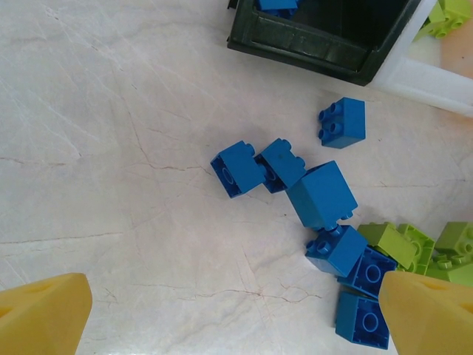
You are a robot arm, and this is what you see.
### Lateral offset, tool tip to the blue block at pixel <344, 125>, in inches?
3.3 in to the right

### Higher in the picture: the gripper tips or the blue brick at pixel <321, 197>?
the blue brick at pixel <321, 197>

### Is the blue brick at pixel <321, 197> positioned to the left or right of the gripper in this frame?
right

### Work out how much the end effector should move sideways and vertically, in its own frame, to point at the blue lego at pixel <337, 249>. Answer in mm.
72 mm to the right; 59 mm down

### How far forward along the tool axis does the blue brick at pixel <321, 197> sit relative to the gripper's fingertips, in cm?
about 10.8 cm

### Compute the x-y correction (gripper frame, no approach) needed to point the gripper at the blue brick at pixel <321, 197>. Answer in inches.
2.4 in to the right; 1.1 in down

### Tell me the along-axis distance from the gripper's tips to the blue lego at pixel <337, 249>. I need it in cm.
about 9.0 cm

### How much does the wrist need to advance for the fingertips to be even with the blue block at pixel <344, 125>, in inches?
about 5.8 in

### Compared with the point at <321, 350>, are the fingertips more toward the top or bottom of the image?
top

